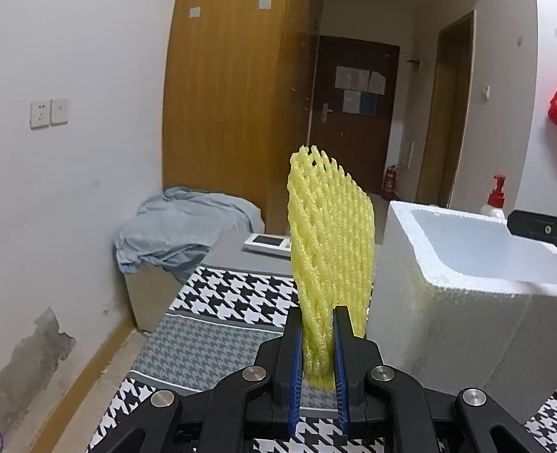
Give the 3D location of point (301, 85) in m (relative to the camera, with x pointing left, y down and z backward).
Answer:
(-0.175, -1.237, -2.416)

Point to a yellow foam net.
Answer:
(332, 250)

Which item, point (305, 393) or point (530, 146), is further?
point (530, 146)

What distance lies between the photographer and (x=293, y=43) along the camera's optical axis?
1.581m

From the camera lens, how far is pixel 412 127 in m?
3.091

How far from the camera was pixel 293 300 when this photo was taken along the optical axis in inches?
15.81

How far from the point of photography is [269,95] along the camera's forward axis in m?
1.321

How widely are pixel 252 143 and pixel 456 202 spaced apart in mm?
1524

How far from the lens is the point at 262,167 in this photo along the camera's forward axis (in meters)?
1.453

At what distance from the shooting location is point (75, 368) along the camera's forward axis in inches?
34.68

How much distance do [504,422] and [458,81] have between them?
9.112 ft

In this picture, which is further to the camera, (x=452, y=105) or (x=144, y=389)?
(x=452, y=105)

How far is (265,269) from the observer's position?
1.584 ft

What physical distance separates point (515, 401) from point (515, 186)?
1.468 metres

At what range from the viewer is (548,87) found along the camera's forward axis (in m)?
0.910

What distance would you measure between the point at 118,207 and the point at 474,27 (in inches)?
99.77

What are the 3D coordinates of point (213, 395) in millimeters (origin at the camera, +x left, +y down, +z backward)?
(18, 42, -66)

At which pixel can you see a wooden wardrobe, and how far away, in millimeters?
[237,70], 1295 millimeters

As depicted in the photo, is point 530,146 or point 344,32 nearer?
point 530,146
